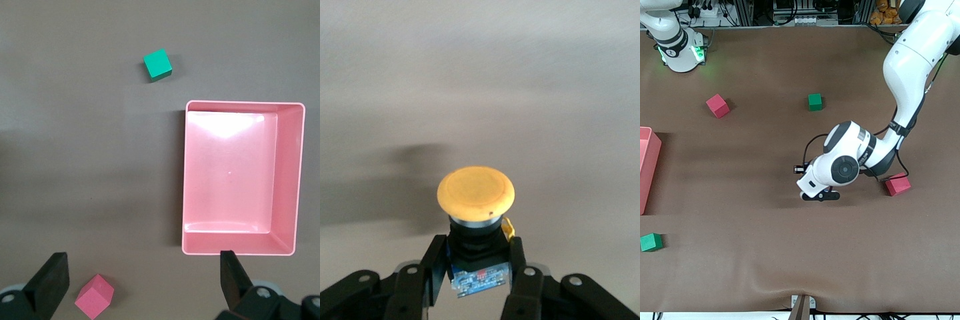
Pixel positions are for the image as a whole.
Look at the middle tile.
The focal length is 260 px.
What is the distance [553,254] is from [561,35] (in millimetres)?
212

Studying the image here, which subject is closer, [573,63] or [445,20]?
[445,20]

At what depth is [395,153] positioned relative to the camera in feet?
0.618

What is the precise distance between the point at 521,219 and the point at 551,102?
0.109 m

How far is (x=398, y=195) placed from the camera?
20.3 centimetres

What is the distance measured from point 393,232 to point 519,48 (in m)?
0.173

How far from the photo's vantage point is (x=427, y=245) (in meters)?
0.229

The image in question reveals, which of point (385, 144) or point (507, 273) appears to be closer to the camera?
point (507, 273)

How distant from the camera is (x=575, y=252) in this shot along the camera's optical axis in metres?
0.277

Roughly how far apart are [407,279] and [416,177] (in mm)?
98

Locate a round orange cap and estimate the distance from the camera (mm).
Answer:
(476, 193), 125 mm

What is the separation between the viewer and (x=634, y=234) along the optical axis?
0.943ft

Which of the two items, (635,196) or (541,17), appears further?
(635,196)

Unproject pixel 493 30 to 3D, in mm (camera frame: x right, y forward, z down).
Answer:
(9, 168, -84)

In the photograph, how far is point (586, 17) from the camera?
0.580 ft

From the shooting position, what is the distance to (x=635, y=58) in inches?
7.78

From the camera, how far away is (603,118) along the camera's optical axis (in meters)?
0.214

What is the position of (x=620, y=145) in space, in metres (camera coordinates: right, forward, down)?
(0.129, 0.230, -0.013)
